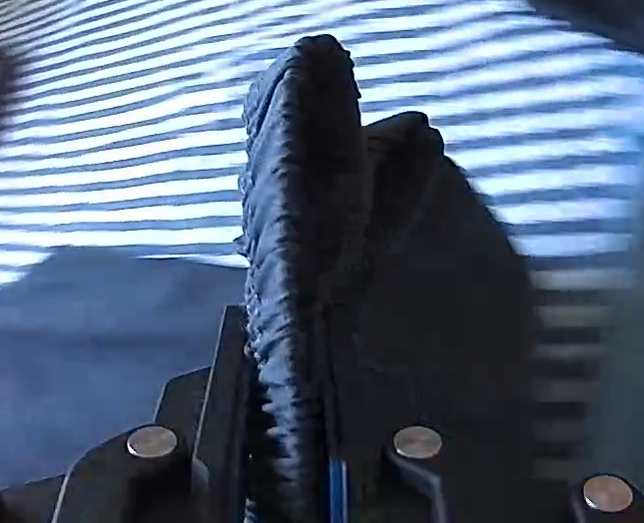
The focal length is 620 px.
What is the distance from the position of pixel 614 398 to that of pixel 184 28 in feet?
1.62

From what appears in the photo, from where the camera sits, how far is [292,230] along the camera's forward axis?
0.11 metres

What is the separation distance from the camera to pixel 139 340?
411 mm

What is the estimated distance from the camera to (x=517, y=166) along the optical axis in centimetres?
35.1

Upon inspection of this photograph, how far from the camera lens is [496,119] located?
0.37 m

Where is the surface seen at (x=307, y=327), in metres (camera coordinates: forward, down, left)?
(0.103, 0.011, 0.002)

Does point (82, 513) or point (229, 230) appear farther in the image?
point (229, 230)

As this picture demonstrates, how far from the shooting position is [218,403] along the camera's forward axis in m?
0.09

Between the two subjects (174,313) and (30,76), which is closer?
(174,313)

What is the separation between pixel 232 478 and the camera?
0.266ft

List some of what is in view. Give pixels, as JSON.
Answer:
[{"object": "gathered elastic waistband", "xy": [302, 229]}, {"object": "pants", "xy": [50, 350]}]

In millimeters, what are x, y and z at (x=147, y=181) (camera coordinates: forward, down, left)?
(495, -65, 146)

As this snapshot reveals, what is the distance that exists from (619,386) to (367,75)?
0.909 ft

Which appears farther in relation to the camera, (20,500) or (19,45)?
(19,45)

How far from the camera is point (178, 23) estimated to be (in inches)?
22.16

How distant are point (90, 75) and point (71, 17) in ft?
0.47

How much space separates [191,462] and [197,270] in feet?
1.16

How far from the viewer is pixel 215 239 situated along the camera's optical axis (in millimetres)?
435
